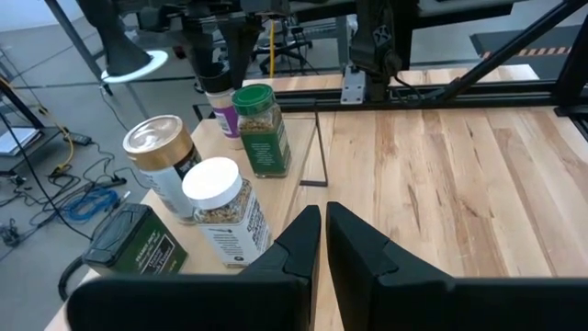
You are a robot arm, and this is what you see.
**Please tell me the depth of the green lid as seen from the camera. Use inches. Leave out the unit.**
12.0

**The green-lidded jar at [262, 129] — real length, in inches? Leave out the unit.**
4.3

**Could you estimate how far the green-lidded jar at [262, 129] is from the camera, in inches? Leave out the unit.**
12.5

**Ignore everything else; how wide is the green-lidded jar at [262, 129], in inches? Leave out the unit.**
1.9

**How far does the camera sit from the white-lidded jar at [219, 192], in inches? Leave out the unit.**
8.5

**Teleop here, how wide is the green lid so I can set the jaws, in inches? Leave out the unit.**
1.6

